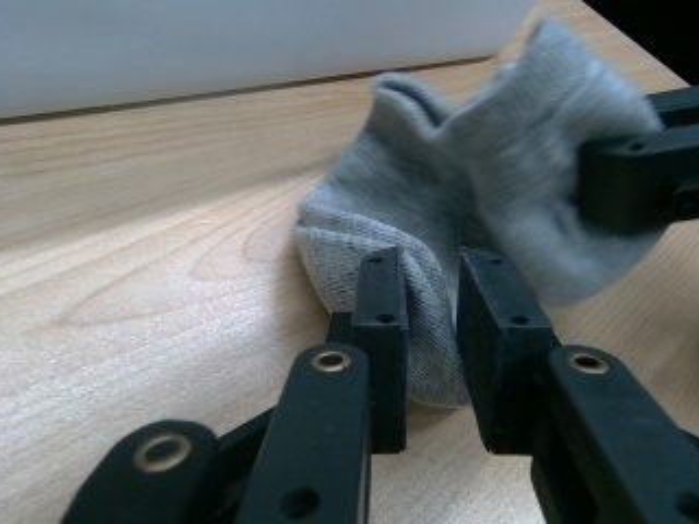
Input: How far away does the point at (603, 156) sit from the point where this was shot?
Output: 9.8 cm, roughly.
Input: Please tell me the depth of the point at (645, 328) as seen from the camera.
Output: Depth: 17.6 cm.
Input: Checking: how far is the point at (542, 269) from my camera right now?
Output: Its depth is about 11.0 cm.
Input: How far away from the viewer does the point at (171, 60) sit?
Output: It's about 15.0 cm away.
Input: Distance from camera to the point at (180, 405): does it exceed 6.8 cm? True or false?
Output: True.
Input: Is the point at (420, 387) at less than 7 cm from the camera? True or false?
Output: False.
